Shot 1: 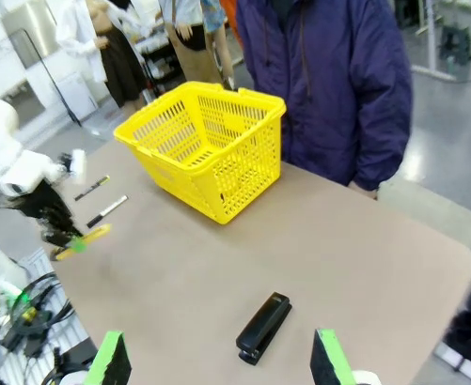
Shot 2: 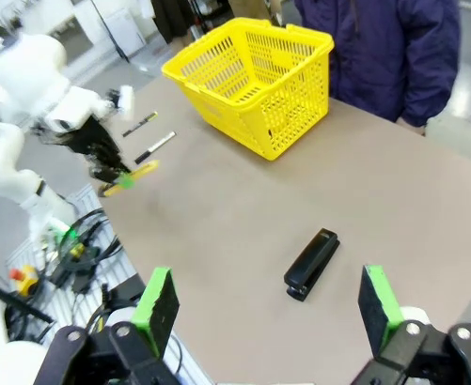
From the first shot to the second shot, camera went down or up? Down.
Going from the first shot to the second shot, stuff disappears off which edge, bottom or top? Top.
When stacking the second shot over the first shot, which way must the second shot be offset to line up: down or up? Down.
